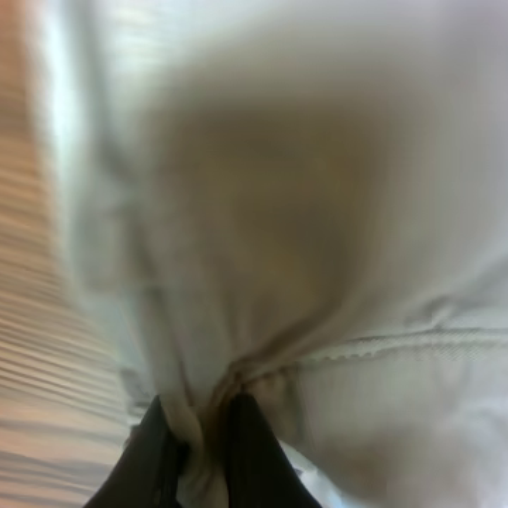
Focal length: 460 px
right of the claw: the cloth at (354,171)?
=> yes
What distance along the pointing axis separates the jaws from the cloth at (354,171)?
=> 4 cm
